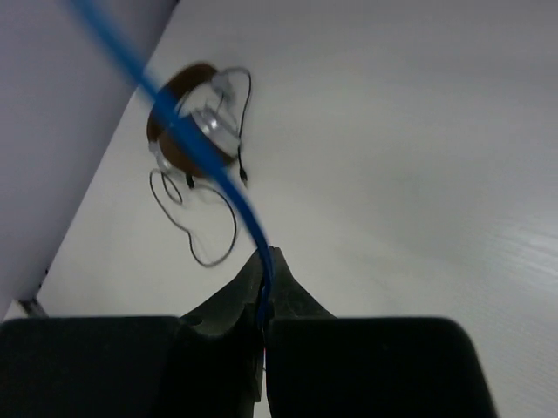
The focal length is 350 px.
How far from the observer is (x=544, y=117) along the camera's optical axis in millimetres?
275

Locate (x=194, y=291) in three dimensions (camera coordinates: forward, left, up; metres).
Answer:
(0.427, 0.106, -0.099)

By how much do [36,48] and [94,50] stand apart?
0.09 meters

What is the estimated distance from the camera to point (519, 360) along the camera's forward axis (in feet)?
0.79

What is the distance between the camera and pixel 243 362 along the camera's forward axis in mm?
52

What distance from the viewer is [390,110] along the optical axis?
35.2 cm

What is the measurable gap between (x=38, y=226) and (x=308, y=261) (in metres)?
0.58

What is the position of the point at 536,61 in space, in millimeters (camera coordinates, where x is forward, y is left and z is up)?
(290, -218, 128)

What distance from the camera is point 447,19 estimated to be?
1.133 ft

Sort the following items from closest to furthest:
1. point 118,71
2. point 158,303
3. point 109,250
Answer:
point 158,303 → point 109,250 → point 118,71

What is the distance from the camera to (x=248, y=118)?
460 millimetres

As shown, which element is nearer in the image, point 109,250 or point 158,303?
point 158,303

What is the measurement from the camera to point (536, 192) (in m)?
0.26

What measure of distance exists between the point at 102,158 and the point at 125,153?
0.14 meters

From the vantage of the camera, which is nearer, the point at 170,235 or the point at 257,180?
the point at 257,180

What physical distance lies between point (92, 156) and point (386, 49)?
59.2 cm

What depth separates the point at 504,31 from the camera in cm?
31.1

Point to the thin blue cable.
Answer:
[209,165]
